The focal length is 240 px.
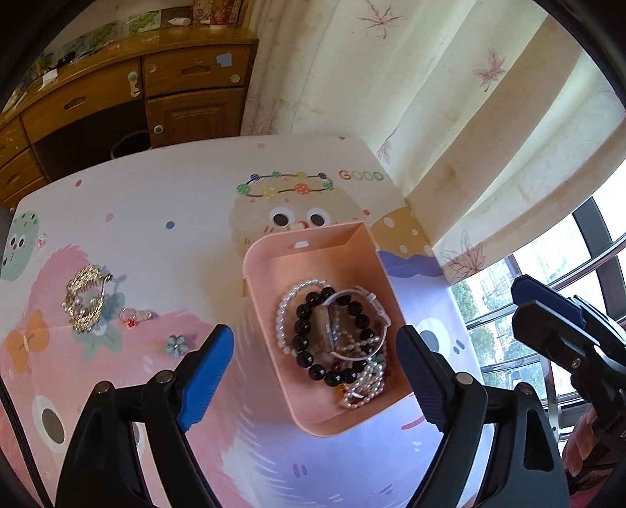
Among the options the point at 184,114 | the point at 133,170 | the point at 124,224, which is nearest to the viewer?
the point at 124,224

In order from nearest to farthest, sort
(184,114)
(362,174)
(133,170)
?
(133,170)
(362,174)
(184,114)

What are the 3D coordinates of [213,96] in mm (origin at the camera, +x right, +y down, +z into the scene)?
(-318, -542, 586)

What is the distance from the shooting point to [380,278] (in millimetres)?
232

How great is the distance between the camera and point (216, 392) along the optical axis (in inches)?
7.06

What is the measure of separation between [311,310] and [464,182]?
0.235 metres

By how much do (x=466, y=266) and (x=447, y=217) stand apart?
7.2 centimetres

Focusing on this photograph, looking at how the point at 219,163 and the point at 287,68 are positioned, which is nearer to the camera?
the point at 219,163

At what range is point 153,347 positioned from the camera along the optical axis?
0.579 ft

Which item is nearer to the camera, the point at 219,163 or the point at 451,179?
the point at 451,179

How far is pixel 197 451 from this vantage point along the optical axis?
0.147 meters

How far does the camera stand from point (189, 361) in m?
0.080

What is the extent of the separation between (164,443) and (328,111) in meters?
0.440

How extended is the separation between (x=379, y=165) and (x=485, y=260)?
0.238 m

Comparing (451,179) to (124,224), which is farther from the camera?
(451,179)

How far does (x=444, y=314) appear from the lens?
28.6 cm

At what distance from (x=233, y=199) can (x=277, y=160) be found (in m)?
0.097

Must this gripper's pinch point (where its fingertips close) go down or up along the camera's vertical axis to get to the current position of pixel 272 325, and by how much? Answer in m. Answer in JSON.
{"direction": "down", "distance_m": 0.021}

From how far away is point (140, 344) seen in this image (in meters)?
0.173

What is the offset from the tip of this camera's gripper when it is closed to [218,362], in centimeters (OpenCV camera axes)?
(-4.0, 0.7, -3.8)

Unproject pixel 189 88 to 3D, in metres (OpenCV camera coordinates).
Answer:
(-0.377, -0.545, 0.521)

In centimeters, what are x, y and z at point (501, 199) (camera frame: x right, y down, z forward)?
(21.4, -7.4, 20.2)

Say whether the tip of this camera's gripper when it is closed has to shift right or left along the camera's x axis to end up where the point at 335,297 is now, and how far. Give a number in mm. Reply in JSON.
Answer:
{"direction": "right", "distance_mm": 22}

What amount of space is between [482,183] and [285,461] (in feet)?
1.178

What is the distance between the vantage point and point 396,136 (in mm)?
328

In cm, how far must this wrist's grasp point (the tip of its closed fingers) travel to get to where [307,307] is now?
9.0

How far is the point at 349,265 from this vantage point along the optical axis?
0.889ft
